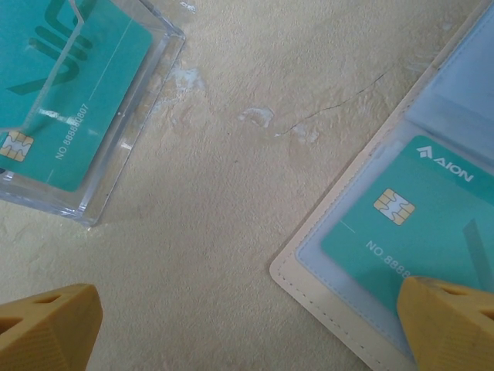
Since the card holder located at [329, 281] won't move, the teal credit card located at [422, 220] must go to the left in the image to meet it.
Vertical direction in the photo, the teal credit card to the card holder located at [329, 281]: down.
